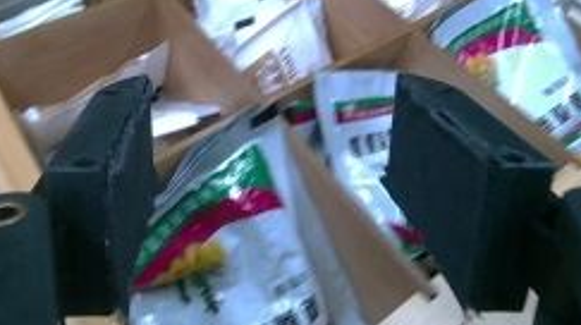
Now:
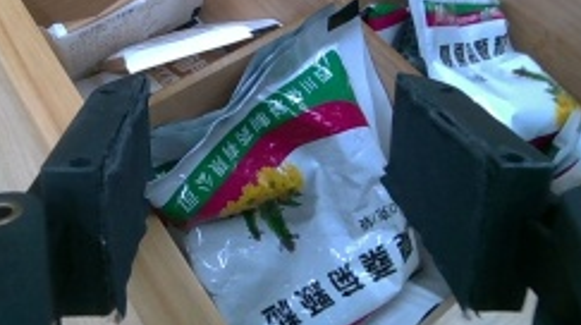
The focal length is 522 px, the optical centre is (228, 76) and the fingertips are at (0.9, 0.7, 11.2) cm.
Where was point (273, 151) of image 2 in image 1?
[200, 230]
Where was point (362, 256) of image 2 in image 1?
[275, 319]
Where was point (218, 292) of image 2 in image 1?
out of view
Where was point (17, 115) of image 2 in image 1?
out of view
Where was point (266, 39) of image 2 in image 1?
[200, 134]
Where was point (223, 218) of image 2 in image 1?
[155, 286]
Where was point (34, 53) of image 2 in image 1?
[9, 142]
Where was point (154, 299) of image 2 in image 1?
out of view
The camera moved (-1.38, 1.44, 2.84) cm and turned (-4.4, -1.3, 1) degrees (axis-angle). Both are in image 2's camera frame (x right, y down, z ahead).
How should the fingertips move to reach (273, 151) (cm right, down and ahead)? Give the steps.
In image 1: (200, 230)
Lens distortion: small
With the camera's turn undone = (200, 230) rotated by (4.4, 1.3, -1) degrees = (215, 188)
Parallax in x = 215 - 273 = -58 px
Pixels from centre = 215 - 228 = -13 px
Depth = (focal length * move right - pixels from centre * move ahead) / parallax = (522 * (-1.38) - (-13) * 2.84) / (-58) = (-720.36 - (-36.92)) / (-58) = -683.44 / (-58) = 11.8 cm
Right of the camera = (x - centre x) * depth / focal length = (273 - 228) * 11.8 / 522 = 1.0 cm
Down from the camera = (y - centre y) * depth / focal length = (151 - 76) * 11.8 / 522 = 1.7 cm
Offset = (right, down, depth) - fingertips = (1.0, 1.7, 11.8) - (0.9, 0.7, 11.2) = (0.1, 1.0, 0.6) cm
Between the fingers? maybe
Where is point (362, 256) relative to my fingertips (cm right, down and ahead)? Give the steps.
In image 1: (275, 319)
Lens distortion: small
With the camera's turn undone = (275, 319) rotated by (4.4, 1.3, -1) degrees = (289, 271)
Parallax in x = 289 - 362 = -73 px
Pixels from centre = 289 - 228 = 61 px
Depth = (focal length * move right - pixels from centre * move ahead) / parallax = (522 * (-1.38) - 61 * 2.84) / (-73) = (-720.36 - 173.24) / (-73) = -893.6 / (-73) = 12.2 cm
Right of the camera = (x - centre x) * depth / focal length = (362 - 228) * 12.2 / 522 = 3.1 cm
Down from the camera = (y - centre y) * depth / focal length = (256 - 76) * 12.2 / 522 = 4.2 cm
Offset = (right, down, depth) - fingertips = (3.1, 4.2, 12.2) - (0.9, 0.7, 11.2) = (2.2, 3.5, 1.0) cm
Between the fingers? no
